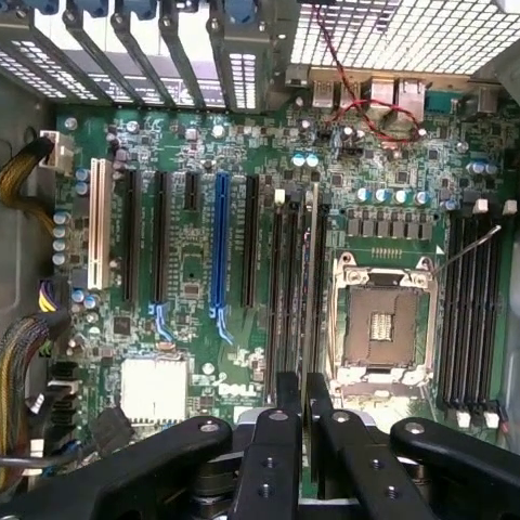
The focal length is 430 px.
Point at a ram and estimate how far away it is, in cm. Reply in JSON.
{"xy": [313, 271], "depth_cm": 29.7}
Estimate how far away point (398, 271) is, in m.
0.299
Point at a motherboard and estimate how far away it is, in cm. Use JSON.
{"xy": [397, 163], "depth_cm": 29.6}
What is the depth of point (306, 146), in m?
0.294
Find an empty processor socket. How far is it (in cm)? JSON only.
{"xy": [380, 325], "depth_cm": 30.2}
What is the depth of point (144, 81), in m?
0.244
